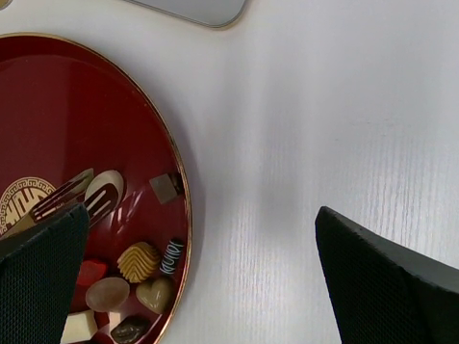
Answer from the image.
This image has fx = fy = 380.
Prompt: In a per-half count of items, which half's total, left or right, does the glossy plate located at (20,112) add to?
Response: left

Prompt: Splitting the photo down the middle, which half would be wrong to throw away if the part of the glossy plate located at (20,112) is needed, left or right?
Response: left

